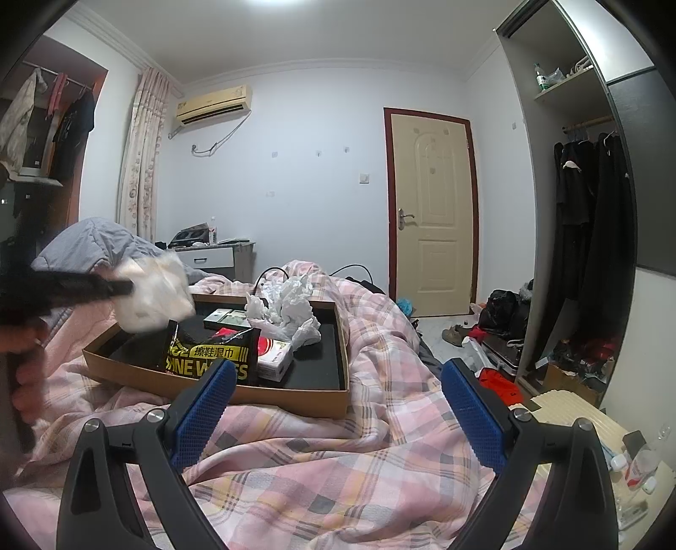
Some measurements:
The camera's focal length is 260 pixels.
Pixel (447,345) is how far from the camera?
A. 0.33 meters
B. 0.96 meters
C. 0.56 meters
D. 1.64 meters

D

In the actual world, pixel (509,292) is how far from pixel (464,339)?
A. 0.57 meters
B. 0.33 meters
C. 0.20 meters

B

What's the distance from my viewpoint to pixel (407,135)?
A. 1.06 meters
B. 1.98 meters
C. 0.57 meters

B

Which one is deeper in the image, pixel (377,190) or pixel (464,339)?
A. pixel (464,339)
B. pixel (377,190)

B

Pick the farther one: pixel (509,292) or pixel (336,163).
A. pixel (509,292)
B. pixel (336,163)

B

what is distance of pixel (485,294) to the camera
A. 2.99 meters
B. 2.10 meters

B

Distance between pixel (377,190) and pixel (407,135) please
A. 0.61 meters
B. 1.11 meters

A

